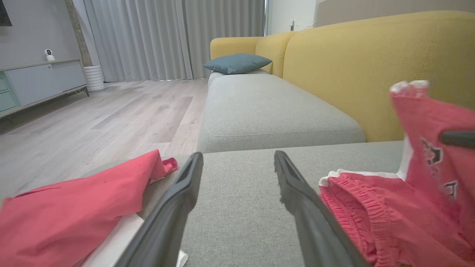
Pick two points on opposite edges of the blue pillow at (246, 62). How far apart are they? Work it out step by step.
Real size ≈ 65.3 cm
Opposite edges: (203, 65), (271, 61)
Size in the image = √((271 − 203)² + (65 − 61)²) = 68 px
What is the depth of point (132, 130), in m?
1.403
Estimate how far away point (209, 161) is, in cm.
36.7
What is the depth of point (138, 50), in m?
3.201
